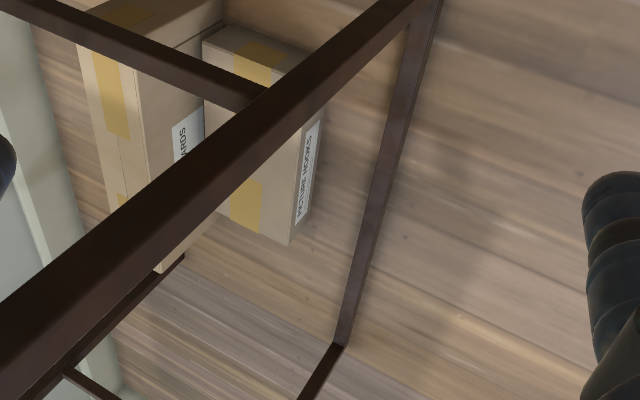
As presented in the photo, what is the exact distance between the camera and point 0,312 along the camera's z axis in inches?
7.51

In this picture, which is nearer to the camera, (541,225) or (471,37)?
(471,37)

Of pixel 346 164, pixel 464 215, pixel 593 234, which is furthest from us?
pixel 346 164

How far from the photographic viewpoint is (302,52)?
616 mm

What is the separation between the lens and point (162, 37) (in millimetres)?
569

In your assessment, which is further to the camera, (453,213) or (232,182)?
(453,213)

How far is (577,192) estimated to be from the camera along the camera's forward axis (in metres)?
0.561

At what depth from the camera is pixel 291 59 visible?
1.976 ft

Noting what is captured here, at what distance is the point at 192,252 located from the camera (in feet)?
3.274

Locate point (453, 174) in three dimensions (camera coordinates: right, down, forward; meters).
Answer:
(0.151, -0.029, 0.622)

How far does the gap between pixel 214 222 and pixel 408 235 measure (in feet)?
1.146

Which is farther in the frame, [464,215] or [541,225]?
[464,215]

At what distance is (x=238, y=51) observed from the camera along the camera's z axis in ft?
1.970

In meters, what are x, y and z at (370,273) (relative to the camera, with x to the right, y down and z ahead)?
(0.073, 0.106, 0.791)

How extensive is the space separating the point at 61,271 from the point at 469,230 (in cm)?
52.9

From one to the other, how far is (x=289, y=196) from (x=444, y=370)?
380 mm

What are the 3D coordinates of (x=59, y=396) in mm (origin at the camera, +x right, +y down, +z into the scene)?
(-646, 487, 1366)

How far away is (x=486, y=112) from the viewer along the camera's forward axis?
559 millimetres

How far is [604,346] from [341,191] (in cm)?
63.4

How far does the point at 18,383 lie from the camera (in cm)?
18.7

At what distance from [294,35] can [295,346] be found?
0.602 m

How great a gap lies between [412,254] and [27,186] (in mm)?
690

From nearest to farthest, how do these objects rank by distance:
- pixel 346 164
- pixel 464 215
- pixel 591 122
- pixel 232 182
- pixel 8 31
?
pixel 232 182 < pixel 591 122 < pixel 464 215 < pixel 346 164 < pixel 8 31
